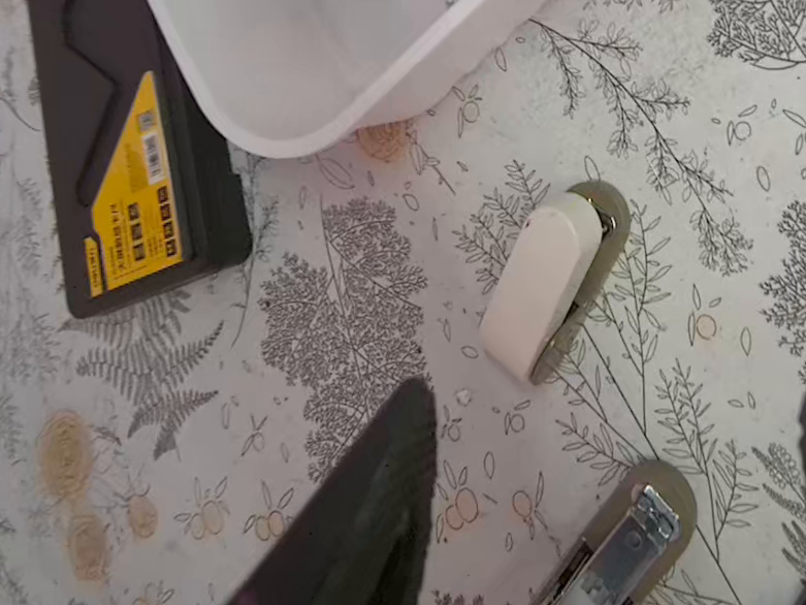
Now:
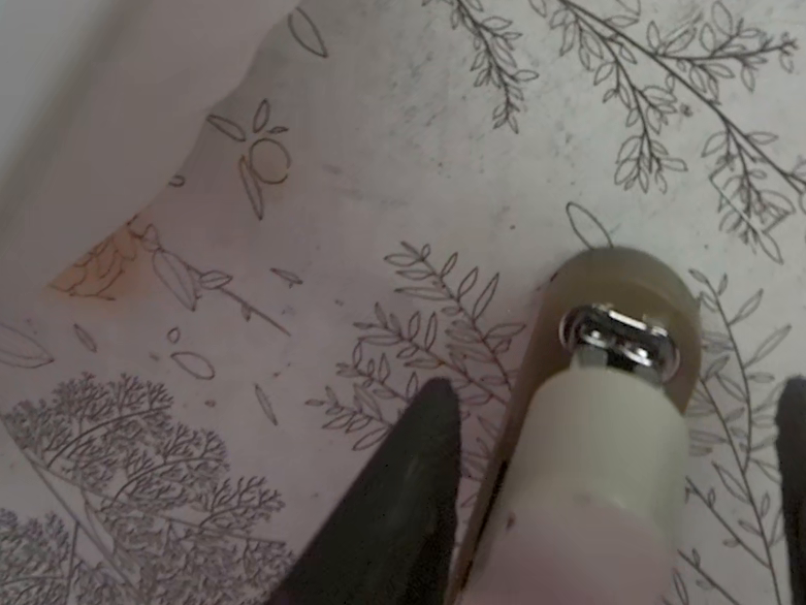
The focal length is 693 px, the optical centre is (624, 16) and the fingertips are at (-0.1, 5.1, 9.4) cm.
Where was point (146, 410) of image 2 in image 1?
[383, 220]
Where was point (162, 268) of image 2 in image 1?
[413, 152]
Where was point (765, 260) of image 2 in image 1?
[663, 201]
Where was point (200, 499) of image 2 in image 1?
[391, 274]
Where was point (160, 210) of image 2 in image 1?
[422, 123]
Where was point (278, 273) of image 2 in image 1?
[459, 164]
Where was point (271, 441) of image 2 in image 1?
[431, 249]
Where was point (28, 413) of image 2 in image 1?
[333, 211]
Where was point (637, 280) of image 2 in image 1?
[604, 187]
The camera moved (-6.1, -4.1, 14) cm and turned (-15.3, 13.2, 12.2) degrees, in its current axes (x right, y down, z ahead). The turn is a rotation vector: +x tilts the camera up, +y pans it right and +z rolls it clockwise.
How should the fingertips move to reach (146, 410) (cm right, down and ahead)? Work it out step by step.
Match in image 1: (383, 220)
Lens distortion: small
Corrected for the turn = (383, 220) rotated by (15.3, -13.2, -12.2) degrees = (238, 107)
Shift in y = 107 - 410 = -303 px
Pixels from centre = 107 - 16 = 91 px
Depth = (focal length * move down - pixels from centre * move ahead) / shift = (693 * (-4.1) - 91 * 14) / (-303) = (-2841.3 - 1274) / (-303) = -4115.3 / (-303) = 13.6 cm
Right of the camera ~ -9.4 cm
Down from the camera ~ 7.2 cm
Offset = (right, down, depth) - fingertips = (-9.4, 7.2, 13.6) - (-0.1, 5.1, 9.4) = (-9.3, 2.1, 4.2) cm
Between the fingers? no
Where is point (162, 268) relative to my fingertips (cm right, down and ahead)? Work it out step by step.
Match in image 1: (413, 152)
Lens distortion: small
Corrected for the turn = (413, 152) rotated by (15.3, -13.2, -12.2) degrees = (248, 32)
Shift in y = 32 - 268 = -236 px
Pixels from centre = 32 - 16 = 16 px
Depth = (focal length * move down - pixels from centre * move ahead) / shift = (693 * (-4.1) - 16 * 14) / (-236) = (-2841.3 - 224) / (-236) = -3065.3 / (-236) = 13.0 cm
Right of the camera ~ -8.7 cm
Down from the camera ~ 4.4 cm
Offset = (right, down, depth) - fingertips = (-8.7, 4.4, 13.0) - (-0.1, 5.1, 9.4) = (-8.6, -0.7, 3.6) cm
Between the fingers? no
